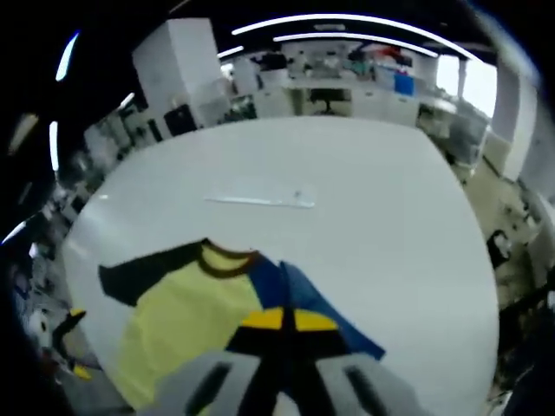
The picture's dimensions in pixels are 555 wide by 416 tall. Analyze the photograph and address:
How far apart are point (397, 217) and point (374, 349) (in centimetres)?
25.9

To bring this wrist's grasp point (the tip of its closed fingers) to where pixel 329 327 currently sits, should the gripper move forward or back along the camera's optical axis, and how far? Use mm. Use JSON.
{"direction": "back", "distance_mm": 42}

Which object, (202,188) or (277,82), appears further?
(277,82)

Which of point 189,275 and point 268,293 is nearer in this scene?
point 268,293

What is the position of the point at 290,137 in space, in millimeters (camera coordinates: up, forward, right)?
(327, 628, 22)

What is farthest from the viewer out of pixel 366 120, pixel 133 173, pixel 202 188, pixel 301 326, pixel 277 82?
pixel 277 82

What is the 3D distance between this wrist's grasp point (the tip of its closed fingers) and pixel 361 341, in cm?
15.0

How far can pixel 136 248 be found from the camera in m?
0.38

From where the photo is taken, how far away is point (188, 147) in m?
0.79

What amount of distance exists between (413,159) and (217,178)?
62.8cm

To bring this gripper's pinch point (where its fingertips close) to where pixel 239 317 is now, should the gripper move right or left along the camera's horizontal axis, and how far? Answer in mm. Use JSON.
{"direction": "left", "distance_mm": 78}

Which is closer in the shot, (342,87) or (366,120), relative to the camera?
(366,120)

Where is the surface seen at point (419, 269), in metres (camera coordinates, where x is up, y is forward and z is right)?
(-0.080, 0.248, 0.234)

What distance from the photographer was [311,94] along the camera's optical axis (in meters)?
2.43

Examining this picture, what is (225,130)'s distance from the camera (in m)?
0.84

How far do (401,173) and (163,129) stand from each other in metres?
3.33

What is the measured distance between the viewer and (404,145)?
51.5 centimetres

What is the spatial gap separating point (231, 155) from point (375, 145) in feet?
1.67

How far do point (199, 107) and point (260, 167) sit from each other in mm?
2500

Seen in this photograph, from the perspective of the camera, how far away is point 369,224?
32.7cm

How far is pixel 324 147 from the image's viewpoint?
0.54 m

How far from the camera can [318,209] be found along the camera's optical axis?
373mm

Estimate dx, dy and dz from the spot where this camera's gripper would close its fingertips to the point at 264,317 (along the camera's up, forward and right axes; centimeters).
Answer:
(0.2, -3.3, -2.3)

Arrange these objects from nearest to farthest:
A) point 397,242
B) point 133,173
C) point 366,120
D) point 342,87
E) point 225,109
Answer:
point 397,242 → point 366,120 → point 133,173 → point 342,87 → point 225,109

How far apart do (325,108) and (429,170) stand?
2.97 metres

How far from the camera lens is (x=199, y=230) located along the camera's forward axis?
15.28 inches

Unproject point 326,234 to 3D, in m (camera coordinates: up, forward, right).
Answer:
(-0.019, 0.330, 0.076)
